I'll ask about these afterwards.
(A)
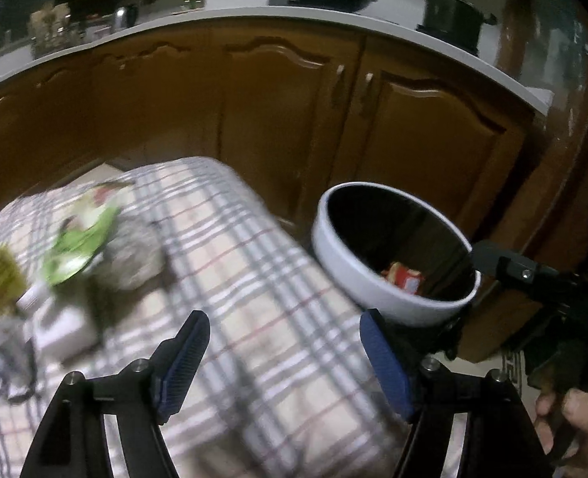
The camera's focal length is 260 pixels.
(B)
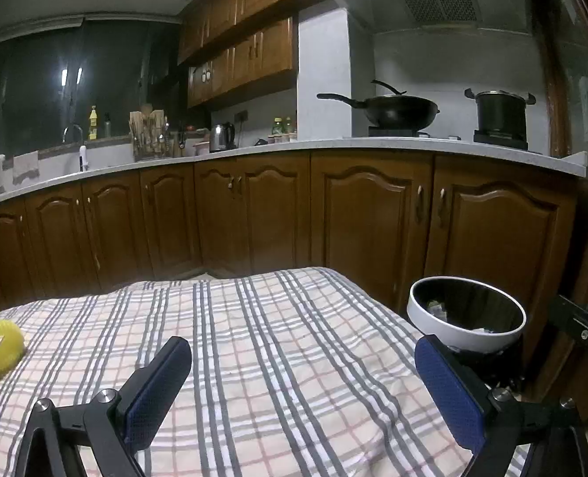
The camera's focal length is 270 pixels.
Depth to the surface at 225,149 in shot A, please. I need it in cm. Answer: Around 77.0 centimetres.
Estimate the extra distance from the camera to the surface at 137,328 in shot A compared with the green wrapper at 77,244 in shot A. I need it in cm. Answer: That's about 2.9 centimetres.
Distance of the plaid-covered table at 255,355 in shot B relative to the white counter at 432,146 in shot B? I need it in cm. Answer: Roughly 70.5 centimetres in a straight line.
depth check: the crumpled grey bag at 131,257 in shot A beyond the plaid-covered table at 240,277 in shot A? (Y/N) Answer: N
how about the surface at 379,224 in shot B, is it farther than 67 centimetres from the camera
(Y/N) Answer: Y
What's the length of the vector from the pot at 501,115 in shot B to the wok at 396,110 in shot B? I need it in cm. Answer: My estimate is 40.4 centimetres.
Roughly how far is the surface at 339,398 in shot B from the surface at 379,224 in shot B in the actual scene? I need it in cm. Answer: About 71.3 centimetres, straight-line.
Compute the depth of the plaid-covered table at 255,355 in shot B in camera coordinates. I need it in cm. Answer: Its depth is about 30.6 centimetres.
